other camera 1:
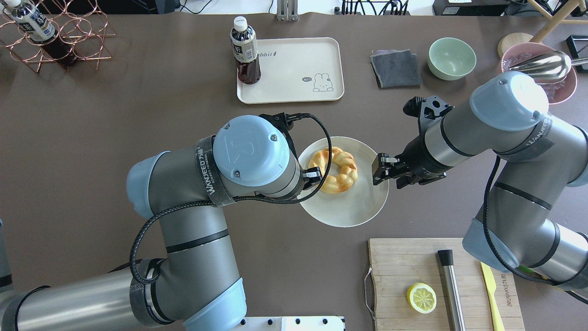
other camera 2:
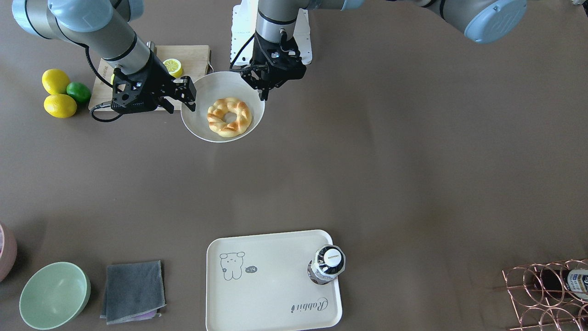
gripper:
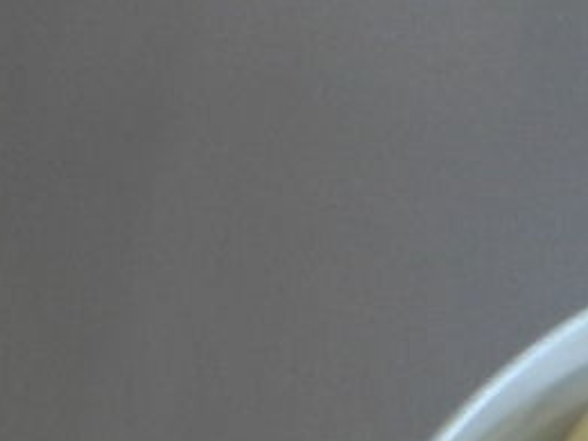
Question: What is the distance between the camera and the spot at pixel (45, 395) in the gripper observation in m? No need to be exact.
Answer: 0.29 m.

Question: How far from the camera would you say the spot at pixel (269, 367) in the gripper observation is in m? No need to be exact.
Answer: 0.32 m.

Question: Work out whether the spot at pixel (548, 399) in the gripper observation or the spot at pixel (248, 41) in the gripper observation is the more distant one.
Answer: The spot at pixel (248, 41) in the gripper observation.

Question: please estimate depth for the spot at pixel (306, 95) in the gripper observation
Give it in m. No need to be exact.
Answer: 0.34 m.

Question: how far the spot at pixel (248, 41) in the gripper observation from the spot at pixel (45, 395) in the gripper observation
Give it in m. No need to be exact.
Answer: 0.12 m.

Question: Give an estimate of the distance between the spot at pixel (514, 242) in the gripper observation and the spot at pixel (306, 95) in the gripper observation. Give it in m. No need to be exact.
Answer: 0.08 m.

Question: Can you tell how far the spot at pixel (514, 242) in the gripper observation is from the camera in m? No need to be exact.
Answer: 0.35 m.

